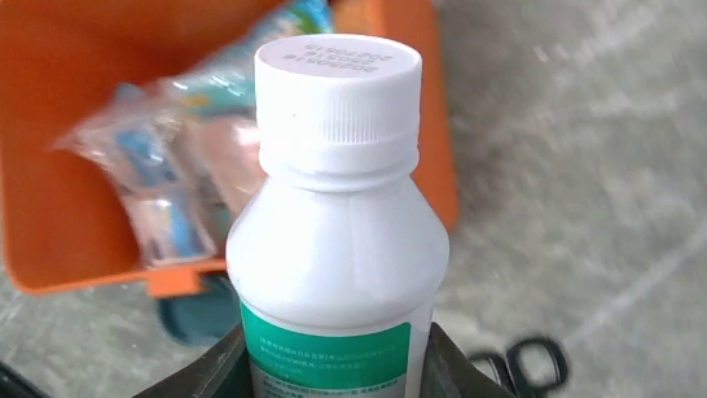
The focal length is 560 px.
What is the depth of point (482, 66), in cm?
31.5
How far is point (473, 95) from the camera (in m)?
0.318
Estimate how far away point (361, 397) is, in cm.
11.2
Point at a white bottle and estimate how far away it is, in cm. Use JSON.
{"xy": [339, 237], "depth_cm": 9.6}
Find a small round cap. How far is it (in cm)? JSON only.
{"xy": [336, 81], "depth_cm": 8.3}
